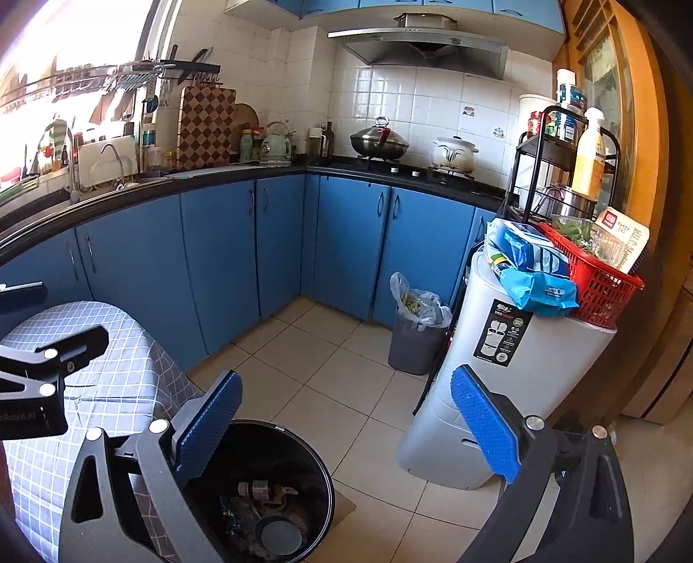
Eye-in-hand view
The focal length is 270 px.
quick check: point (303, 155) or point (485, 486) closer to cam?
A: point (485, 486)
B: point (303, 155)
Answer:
A
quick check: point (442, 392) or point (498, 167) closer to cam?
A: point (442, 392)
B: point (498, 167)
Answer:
A
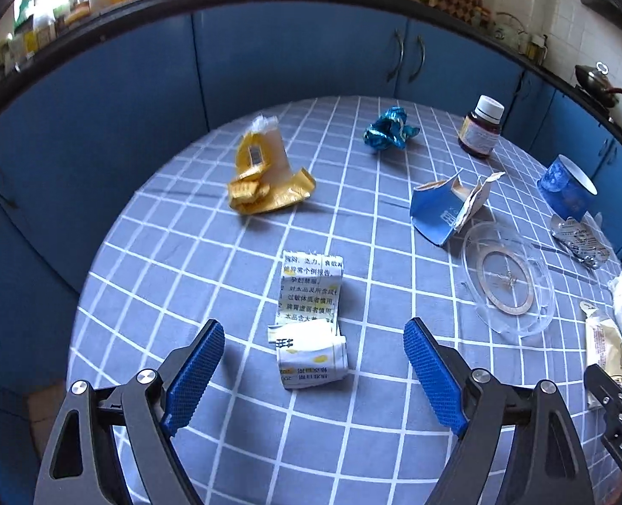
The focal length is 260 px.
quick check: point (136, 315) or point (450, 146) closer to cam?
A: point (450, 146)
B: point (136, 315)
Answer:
B
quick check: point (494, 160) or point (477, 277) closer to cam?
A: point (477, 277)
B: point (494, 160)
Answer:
A
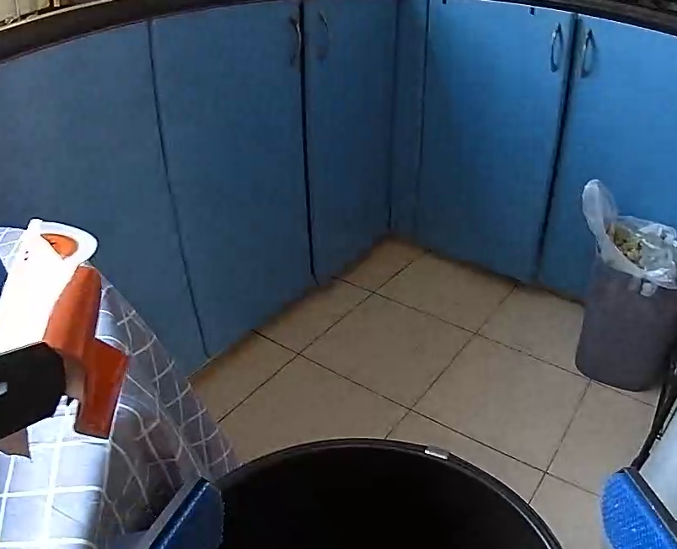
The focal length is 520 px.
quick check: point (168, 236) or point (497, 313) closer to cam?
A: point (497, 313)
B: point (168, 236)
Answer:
B
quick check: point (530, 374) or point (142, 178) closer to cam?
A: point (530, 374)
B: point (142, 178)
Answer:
B
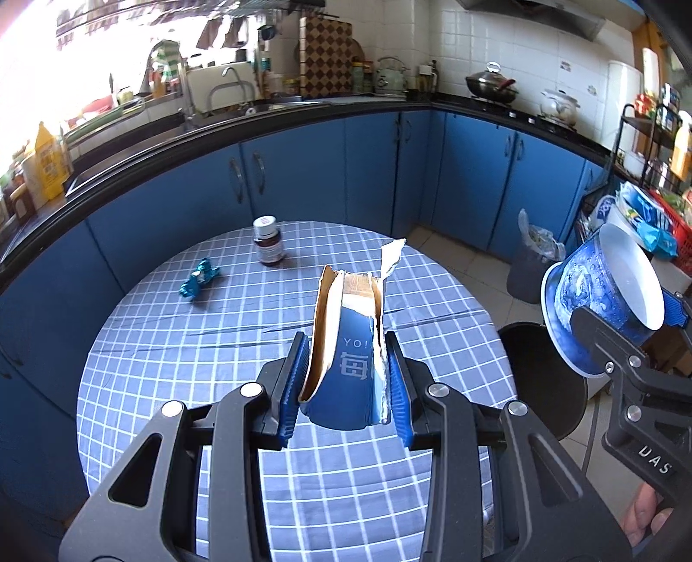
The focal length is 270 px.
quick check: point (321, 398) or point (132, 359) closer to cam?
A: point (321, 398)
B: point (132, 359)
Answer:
A
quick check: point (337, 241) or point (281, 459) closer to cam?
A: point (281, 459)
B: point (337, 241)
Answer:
A
